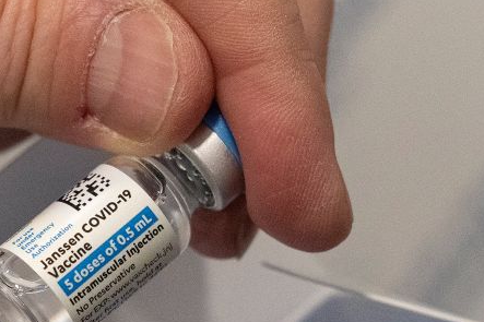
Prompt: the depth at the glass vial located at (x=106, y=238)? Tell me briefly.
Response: That's 19.7 cm.

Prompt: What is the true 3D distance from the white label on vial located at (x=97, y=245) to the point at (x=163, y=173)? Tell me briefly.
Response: Straight line: 1.9 cm.

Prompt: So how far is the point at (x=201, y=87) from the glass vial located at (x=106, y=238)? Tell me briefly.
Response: approx 2.6 cm

